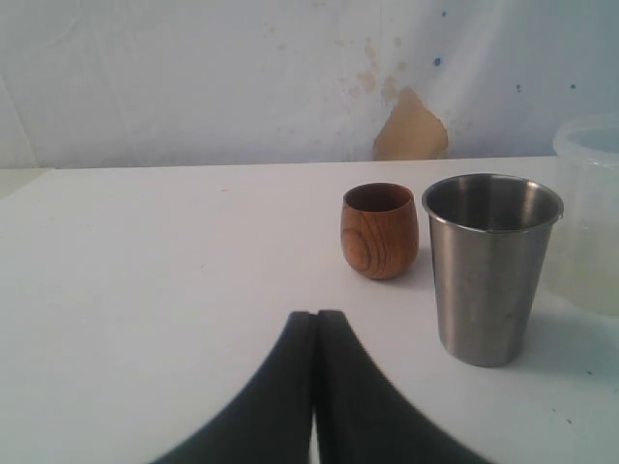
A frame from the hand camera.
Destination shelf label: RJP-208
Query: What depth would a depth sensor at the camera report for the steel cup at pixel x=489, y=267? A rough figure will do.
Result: Around 290 mm.
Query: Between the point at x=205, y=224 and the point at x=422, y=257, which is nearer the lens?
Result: Pretty sure it's the point at x=422, y=257.
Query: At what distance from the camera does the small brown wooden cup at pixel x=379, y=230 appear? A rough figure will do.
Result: That's 402 mm.
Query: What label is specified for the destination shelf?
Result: The destination shelf label is RJP-208.
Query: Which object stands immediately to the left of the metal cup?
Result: The brown wooden cup stands immediately to the left of the metal cup.
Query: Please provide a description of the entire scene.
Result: A brown wooden cup and a taller steel cup stand on a white surface, with a translucent container partly visible at the right edge. A dark, pointed shape, apparently part of the gripper, extends into view from the bottom. Behind the surface is a pale backdrop with some brown patches.
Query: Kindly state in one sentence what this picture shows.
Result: The picture shows a wooden cup, a steel cup and part of a translucent container on a white surface, with a dark pointed shape in the foreground.
